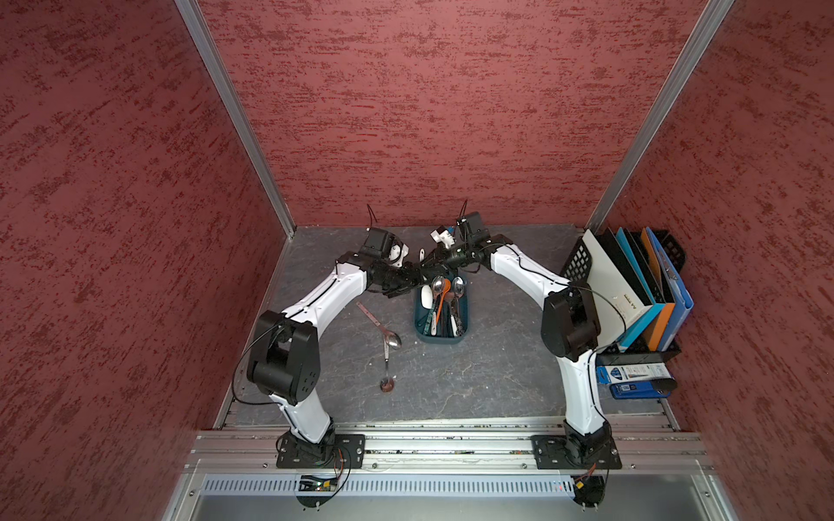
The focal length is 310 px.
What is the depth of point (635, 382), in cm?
83.8
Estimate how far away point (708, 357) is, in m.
0.753
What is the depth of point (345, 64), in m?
0.809
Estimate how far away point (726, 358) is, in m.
0.708
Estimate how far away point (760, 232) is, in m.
0.635
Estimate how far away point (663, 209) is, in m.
0.902
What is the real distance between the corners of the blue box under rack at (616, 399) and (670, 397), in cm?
15.3
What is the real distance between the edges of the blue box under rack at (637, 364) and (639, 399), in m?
0.090
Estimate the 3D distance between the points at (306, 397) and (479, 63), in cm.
84.9
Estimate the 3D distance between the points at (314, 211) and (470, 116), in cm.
67.4
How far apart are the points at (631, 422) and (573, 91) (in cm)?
89.8
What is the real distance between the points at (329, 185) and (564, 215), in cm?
89.1
